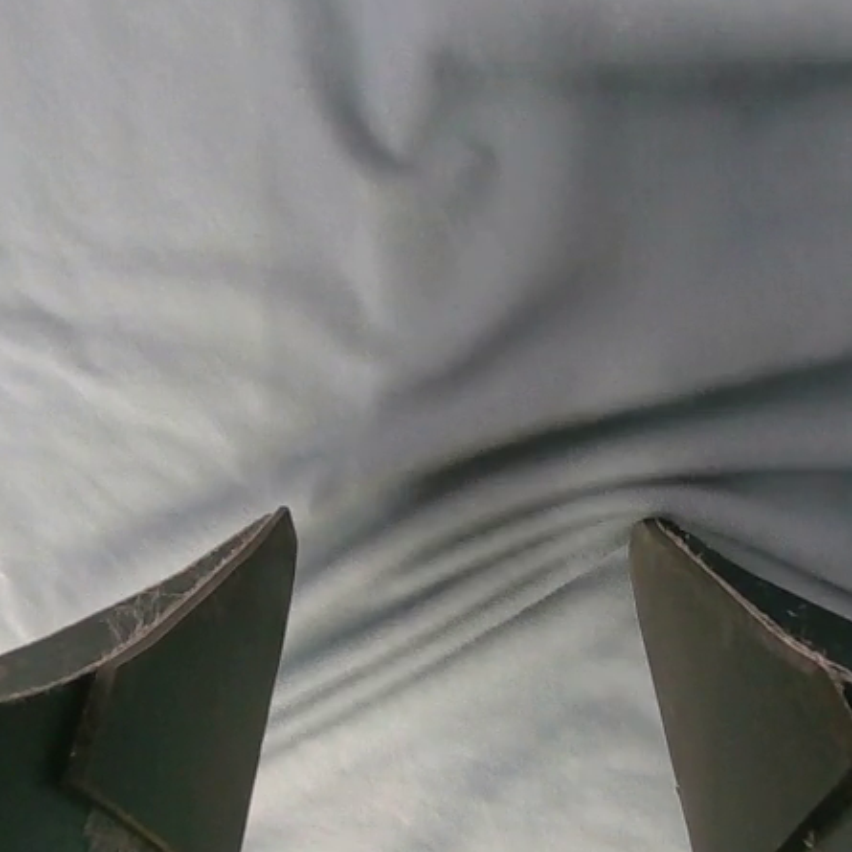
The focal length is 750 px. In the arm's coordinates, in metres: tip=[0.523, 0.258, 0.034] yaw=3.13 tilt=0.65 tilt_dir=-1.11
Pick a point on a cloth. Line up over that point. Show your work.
Cloth: pixel (475, 217)
Spot straight below the gripper: (486, 503)
Gap right in the image ≈ -0.002 m
Gap up in the image ≈ 0.060 m
Image right, in the arm's axes = (cos(yaw), sin(yaw)) = (cos(3.13), sin(3.13)) = (-1.000, 0.012)
Image up, in the arm's axes = (-sin(yaw), cos(yaw)) = (-0.012, -1.000)
Move = gap right × image right + gap up × image up = -0.002 × (-1.000, 0.012) + 0.060 × (-0.012, -1.000) = (0.001, -0.060) m
Target = tip + move = (0.523, 0.258) + (0.001, -0.060) = (0.524, 0.198) m
Length of the move = √(0.001² + (-0.060)²) = 0.060 m
Lined up to begin with (within 0.02 m)? 0.060 ≥ 0.02, so no
